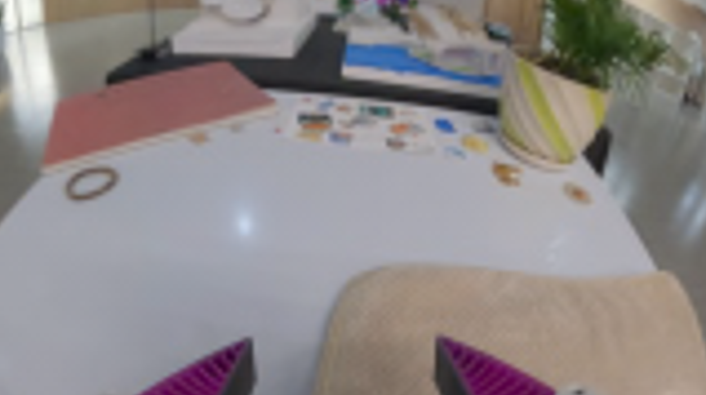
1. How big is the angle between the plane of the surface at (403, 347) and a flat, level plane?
Roughly 4°.
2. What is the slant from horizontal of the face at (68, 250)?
Roughly 0°.
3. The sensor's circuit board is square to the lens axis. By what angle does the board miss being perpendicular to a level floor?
Roughly 37°.
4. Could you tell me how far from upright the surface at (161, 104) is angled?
Roughly 89°.
